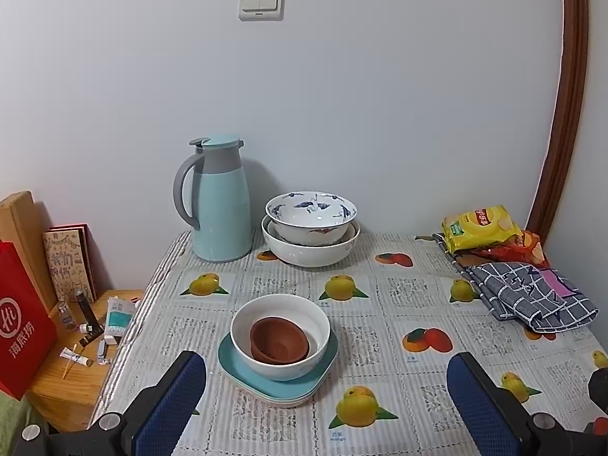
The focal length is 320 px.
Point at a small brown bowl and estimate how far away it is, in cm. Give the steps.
Position in the image: (278, 342)
Opposite edges: (250, 340), (308, 340)
Apparent size = 308 - 250 = 58 px
True size ≈ 7.0 cm
Distance = focal length * true size / apparent size = 320 * 7.0 / 58 = 38.6 cm
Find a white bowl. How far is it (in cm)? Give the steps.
Position in the image: (298, 310)
Opposite edges: (231, 337), (328, 337)
Apparent size = 328 - 231 = 97 px
True size ≈ 11.9 cm
Distance = focal length * true size / apparent size = 320 * 11.9 / 97 = 39.3 cm
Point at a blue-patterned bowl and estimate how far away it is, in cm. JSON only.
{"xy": [307, 217], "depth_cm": 68.3}
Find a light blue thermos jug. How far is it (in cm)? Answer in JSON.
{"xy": [218, 219], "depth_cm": 56.1}
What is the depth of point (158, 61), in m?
0.49
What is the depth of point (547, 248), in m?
0.78
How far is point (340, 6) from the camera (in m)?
0.48
